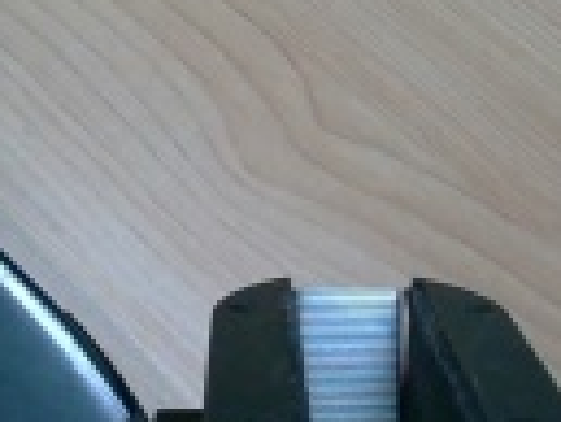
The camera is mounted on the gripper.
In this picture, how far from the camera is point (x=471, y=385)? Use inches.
approximately 3.2in
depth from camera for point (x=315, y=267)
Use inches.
approximately 9.5in
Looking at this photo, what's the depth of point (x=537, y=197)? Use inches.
approximately 10.0in
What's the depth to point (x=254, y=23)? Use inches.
approximately 11.3in
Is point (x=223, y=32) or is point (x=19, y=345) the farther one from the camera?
point (x=223, y=32)
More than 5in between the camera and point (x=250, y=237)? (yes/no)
yes
